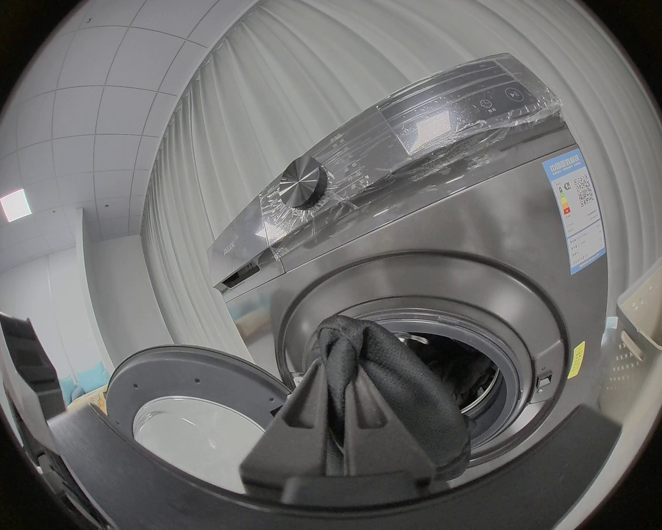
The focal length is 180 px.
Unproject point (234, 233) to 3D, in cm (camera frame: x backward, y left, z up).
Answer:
(-28.2, 16.6, 5.4)

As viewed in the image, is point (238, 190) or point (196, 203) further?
point (196, 203)

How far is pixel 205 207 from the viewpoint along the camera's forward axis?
1.00 meters

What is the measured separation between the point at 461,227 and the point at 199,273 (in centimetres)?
160.6

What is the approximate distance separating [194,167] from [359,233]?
1500mm

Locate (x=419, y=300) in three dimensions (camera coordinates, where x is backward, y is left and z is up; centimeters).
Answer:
(-17.8, -9.4, -3.8)

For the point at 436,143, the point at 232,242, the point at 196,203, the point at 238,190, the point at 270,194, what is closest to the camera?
the point at 436,143

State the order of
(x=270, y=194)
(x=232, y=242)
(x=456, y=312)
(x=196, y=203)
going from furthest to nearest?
(x=196, y=203), (x=232, y=242), (x=270, y=194), (x=456, y=312)

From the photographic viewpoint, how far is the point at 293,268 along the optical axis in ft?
0.77

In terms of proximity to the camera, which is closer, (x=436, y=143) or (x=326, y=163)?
(x=436, y=143)

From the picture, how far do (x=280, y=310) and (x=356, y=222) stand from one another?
18.1cm

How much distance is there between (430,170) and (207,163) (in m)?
1.34

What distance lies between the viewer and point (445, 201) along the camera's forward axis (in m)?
0.14

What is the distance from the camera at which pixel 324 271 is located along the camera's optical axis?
21.4 cm

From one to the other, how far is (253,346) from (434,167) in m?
0.42

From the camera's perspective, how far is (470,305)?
15.4cm

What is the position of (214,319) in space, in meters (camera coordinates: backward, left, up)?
(-1.271, 0.967, -0.454)

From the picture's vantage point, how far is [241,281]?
0.30 m

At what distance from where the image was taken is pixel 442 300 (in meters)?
0.17

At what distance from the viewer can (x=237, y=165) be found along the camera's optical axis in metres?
0.79

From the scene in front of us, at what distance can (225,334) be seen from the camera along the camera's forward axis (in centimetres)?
123.9

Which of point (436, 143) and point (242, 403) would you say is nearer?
point (436, 143)

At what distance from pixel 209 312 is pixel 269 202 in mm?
1504
